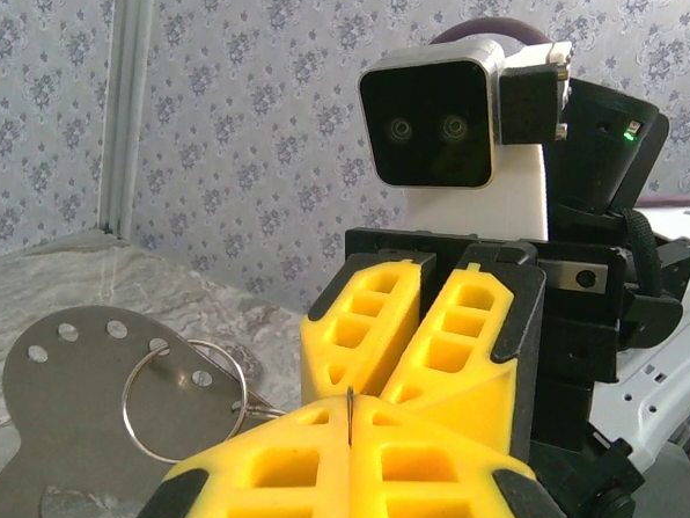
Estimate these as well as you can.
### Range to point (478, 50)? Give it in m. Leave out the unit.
0.132

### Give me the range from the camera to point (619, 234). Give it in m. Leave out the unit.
0.205

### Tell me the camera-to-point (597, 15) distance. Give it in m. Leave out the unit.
0.570

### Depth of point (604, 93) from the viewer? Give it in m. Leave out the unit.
0.191

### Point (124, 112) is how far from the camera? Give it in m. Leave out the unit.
0.778

